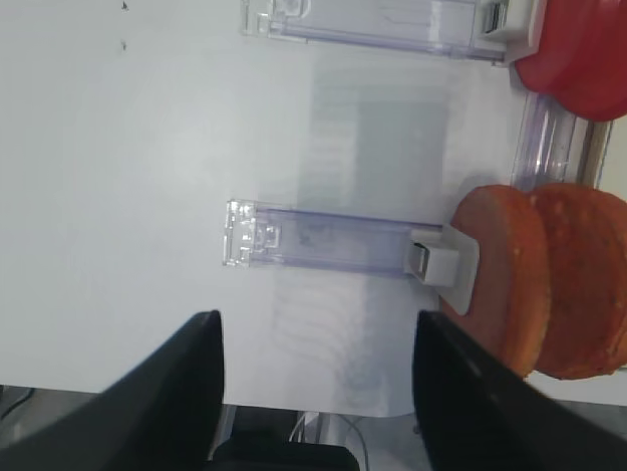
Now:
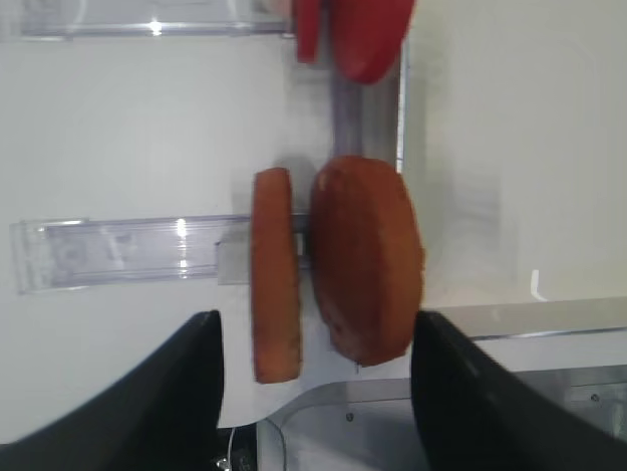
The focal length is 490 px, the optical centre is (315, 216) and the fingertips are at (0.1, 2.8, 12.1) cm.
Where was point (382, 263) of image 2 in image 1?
out of view
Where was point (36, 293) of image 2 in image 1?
[235, 266]
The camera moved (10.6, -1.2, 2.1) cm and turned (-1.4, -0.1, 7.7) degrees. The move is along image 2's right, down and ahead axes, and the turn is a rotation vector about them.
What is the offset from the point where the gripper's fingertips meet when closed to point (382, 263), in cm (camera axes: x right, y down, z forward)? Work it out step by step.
In image 1: out of view, so can't triangulate
Estimated depth ≈ 17.7 cm
Right of the camera = (x - centre x) × depth / focal length = (382 - 315) × 17.7 / 490 = 2.4 cm
Down from the camera = (y - centre y) × depth / focal length = (263 - 216) × 17.7 / 490 = 1.7 cm
From the fingertips = (right, down, depth) - fingertips = (2.4, 1.7, 17.7) - (0.1, 2.8, 12.1) = (2.3, -1.1, 5.6) cm
If I closed now, would that point be between the fingertips? no
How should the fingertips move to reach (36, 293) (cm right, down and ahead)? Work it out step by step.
In image 1: (235, 266)
Lens distortion: small
Without the rotation = (235, 266) rotated by (1.4, 0.1, -7.7) degrees = (243, 264)
Shift in x = 243 - 36 = 207 px
Pixels from centre = 243 - 315 = -72 px
Depth = (focal length × move right - pixels from centre × move ahead) / shift = (490 × 10.6 - (-72) × 2.1) / 207 = (5194 - (-151.2)) / 207 = 5345.2 / 207 = 25.8 cm
Right of the camera ≈ -14.5 cm
Down from the camera ≈ 4.0 cm
From the fingertips = (right, down, depth) - fingertips = (-14.5, 4.0, 25.8) - (0.1, 2.8, 12.1) = (-14.6, 1.2, 13.7) cm
If I closed now, would that point be between the fingertips? no
